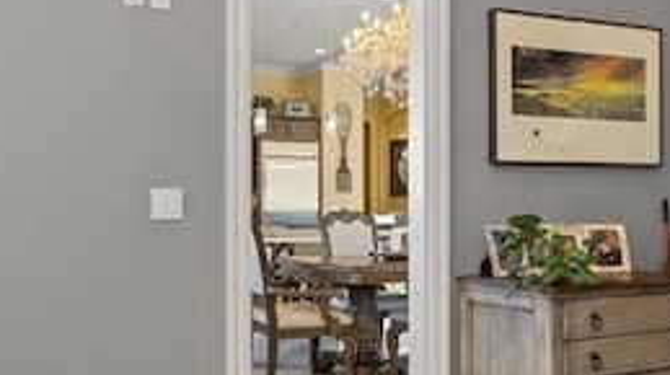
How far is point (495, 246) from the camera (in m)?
3.426
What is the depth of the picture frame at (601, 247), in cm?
359.2
